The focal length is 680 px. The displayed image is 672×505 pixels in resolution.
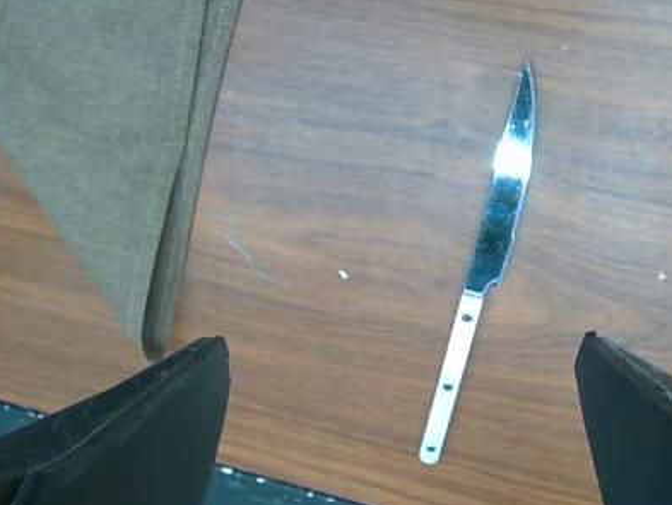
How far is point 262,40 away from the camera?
32.9 centimetres

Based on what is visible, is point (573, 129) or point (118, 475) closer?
point (118, 475)

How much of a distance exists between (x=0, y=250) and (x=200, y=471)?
1.140ft

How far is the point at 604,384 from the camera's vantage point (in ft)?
0.404

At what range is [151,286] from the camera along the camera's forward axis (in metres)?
0.407

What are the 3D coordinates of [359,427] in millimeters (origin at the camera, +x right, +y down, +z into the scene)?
(15, 107, 410)

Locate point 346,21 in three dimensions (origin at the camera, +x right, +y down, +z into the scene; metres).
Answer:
(0.005, -0.107, 0.315)

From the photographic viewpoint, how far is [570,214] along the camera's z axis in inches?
12.65

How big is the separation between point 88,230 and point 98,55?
10.2cm

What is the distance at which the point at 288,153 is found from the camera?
1.147 feet

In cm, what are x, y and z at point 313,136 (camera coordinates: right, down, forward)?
(-1.1, -5.8, 34.2)

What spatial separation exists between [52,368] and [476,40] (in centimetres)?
34.0

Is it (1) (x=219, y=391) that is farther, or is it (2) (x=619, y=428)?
(1) (x=219, y=391)

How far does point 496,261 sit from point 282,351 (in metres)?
0.140

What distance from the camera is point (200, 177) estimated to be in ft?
1.212

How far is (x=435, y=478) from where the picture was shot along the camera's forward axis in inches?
16.19

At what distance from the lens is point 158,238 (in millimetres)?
392

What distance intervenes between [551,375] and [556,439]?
0.044 metres

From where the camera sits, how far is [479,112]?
1.031ft

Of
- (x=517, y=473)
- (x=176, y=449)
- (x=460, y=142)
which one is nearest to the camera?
(x=176, y=449)

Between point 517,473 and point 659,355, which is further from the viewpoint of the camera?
point 517,473

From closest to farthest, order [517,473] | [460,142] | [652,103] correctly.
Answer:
1. [652,103]
2. [460,142]
3. [517,473]

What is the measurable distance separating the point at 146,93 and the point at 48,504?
30.7 cm
